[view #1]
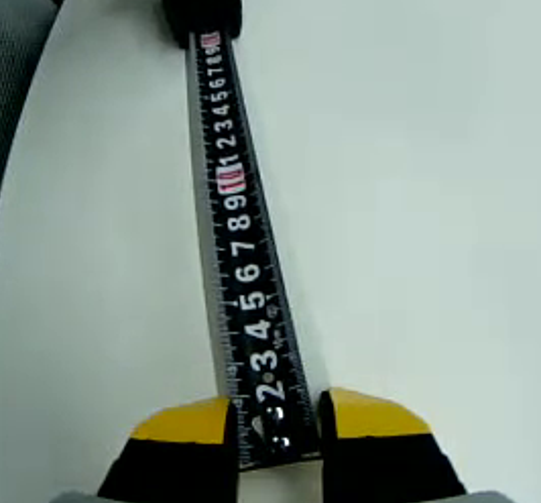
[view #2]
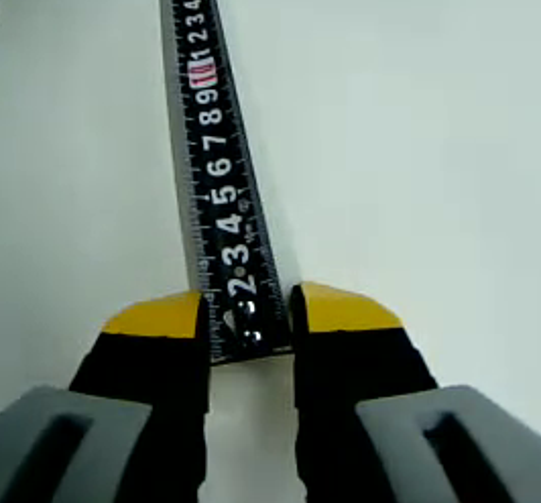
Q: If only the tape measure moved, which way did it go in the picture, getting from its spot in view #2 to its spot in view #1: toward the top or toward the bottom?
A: toward the bottom
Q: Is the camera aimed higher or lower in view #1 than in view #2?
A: higher
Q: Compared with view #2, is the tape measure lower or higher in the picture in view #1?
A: lower
